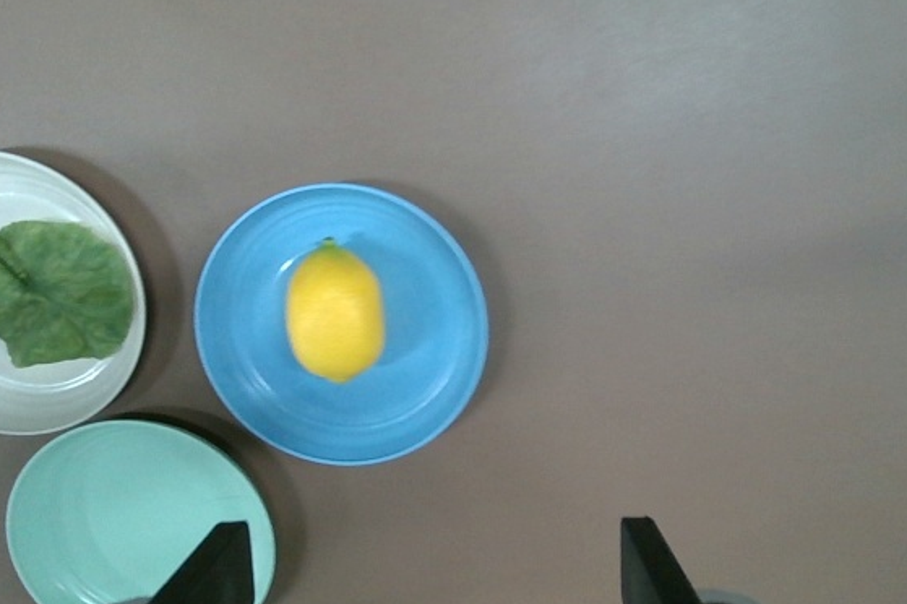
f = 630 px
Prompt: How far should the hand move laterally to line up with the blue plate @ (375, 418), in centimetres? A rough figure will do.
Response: Left by 6 centimetres.

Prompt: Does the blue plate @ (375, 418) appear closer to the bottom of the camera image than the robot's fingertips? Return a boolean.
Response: False.

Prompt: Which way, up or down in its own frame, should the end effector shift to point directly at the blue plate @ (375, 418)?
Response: Down.

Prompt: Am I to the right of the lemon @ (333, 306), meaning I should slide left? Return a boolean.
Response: True

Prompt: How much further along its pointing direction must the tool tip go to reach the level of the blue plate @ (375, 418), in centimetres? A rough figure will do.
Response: 29 centimetres.

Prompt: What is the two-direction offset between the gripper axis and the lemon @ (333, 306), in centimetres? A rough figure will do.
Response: Left by 8 centimetres, up by 3 centimetres.

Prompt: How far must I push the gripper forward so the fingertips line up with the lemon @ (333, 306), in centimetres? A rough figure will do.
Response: 22 centimetres.

